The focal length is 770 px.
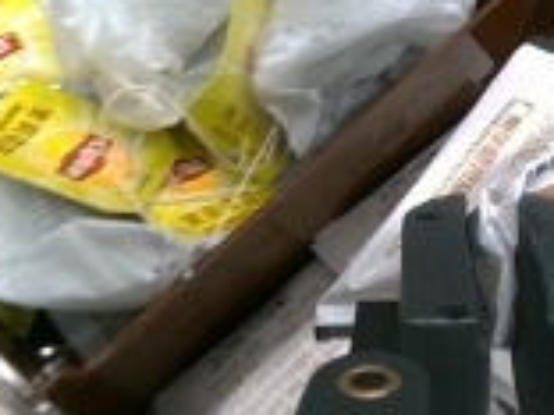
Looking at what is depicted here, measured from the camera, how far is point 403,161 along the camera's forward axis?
0.17 m

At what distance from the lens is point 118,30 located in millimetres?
134

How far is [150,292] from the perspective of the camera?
0.12 m

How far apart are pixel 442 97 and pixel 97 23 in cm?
6.8

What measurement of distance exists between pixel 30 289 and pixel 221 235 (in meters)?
0.03

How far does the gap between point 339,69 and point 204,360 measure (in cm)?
6.2

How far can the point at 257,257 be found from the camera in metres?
0.14

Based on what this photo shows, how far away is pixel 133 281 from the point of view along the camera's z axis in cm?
12.1

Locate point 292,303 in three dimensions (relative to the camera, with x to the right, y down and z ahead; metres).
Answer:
(0.004, 0.019, 0.156)

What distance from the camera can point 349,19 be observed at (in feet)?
0.45

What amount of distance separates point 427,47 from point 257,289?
60mm

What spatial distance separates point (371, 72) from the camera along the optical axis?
155 mm

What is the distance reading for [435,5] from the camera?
14.4cm

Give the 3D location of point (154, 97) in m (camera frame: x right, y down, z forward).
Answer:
(-0.020, -0.019, 0.137)

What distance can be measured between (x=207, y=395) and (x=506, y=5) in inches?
3.80

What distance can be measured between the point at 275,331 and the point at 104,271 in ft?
0.14

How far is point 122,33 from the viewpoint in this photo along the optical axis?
13.4 cm

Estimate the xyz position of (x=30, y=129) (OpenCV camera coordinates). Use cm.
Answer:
(-4.3, -1.4, 14.6)
